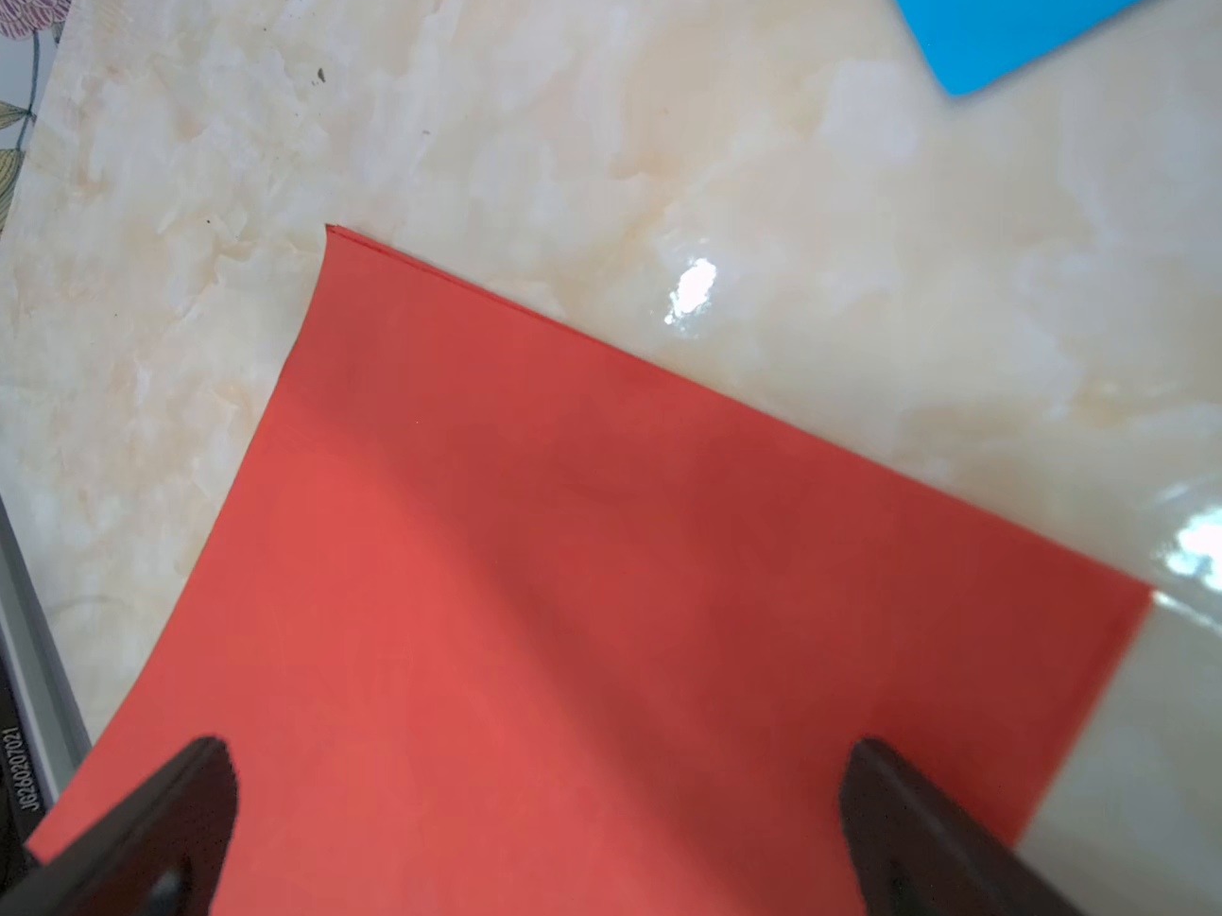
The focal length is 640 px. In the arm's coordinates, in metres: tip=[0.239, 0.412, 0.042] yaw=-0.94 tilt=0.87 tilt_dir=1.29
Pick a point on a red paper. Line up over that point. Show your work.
Red paper: pixel (555, 613)
Going straight down, the gripper lands at: (625, 751)
Gap right in the picture ≈ -0.015 m
Gap up in the picture ≈ 0.022 m
Picture right, in the arm's axes = (cos(yaw), sin(yaw)) = (cos(-0.94), sin(-0.94)) = (0.590, -0.808)
Picture up, in the arm's axes = (-sin(yaw), cos(yaw)) = (0.808, 0.590)
Move = gap right × picture right + gap up × picture up = -0.015 × (0.590, -0.808) + 0.022 × (0.808, 0.590) = (0.009, 0.025) m
Target = tip + move = (0.239, 0.412) + (0.009, 0.025) = (0.248, 0.437) m
Distance to move = √(0.009² + 0.025²) = 0.027 m
Lined up before the move (within 0.02 m)? 0.027 ≥ 0.02, so no
